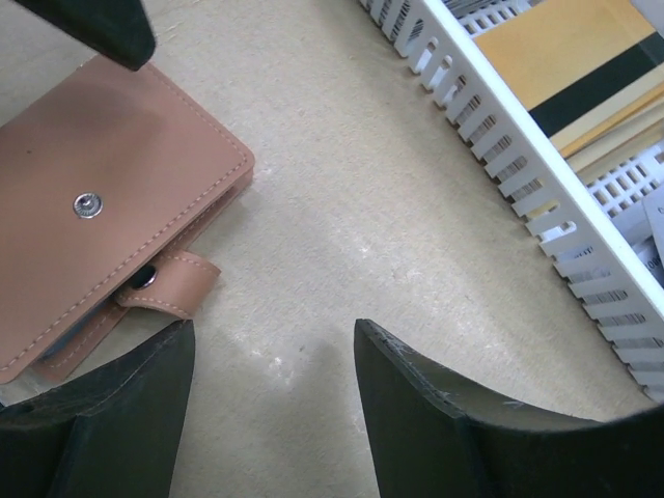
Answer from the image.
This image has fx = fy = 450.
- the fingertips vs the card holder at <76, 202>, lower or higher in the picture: Lower
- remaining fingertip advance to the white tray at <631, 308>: 9mm
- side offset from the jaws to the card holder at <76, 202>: Left by 61mm
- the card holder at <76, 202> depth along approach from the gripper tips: 25mm
